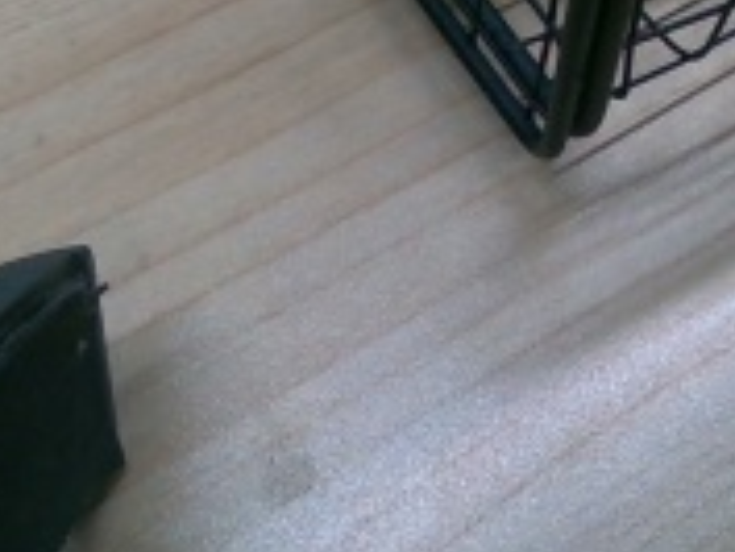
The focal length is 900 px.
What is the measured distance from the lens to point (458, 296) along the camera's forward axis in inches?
4.16

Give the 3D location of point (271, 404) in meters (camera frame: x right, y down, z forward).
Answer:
(-0.010, 0.014, 0.103)

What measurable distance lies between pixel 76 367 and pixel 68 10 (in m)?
0.07

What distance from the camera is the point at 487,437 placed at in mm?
99

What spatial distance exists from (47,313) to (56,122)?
0.171 feet

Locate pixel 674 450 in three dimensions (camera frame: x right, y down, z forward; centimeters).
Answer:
(3.3, 1.9, 9.6)

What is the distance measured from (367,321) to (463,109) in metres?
0.03

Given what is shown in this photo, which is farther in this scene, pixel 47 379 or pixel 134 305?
pixel 134 305

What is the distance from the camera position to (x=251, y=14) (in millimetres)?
126

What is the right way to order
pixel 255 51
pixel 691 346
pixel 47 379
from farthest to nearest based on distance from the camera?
pixel 255 51 > pixel 691 346 > pixel 47 379

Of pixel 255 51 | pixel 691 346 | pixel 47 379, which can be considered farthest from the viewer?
pixel 255 51

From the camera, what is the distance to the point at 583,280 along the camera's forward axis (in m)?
0.10

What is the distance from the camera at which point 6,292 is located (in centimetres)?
7.6

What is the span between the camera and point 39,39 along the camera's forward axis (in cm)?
12.7

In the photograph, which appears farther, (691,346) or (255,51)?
(255,51)

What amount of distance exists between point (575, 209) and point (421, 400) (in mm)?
30

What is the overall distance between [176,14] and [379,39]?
2.9cm

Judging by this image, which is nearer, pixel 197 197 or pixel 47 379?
pixel 47 379

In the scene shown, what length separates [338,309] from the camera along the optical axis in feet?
0.35

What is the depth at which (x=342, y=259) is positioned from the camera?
0.11 metres

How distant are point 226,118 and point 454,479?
0.181ft

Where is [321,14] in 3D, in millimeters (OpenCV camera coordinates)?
(-6, -36, 125)

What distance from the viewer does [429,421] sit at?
100 millimetres
